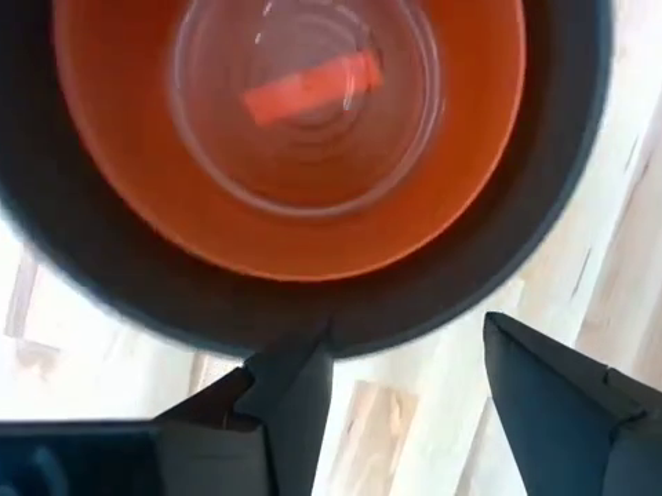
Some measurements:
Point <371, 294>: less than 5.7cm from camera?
no
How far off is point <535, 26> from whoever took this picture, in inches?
4.5in
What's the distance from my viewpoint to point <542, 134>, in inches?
4.6in
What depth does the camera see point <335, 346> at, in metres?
0.111m
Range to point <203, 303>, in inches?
4.7in
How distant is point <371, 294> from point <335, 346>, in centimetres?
2.2cm
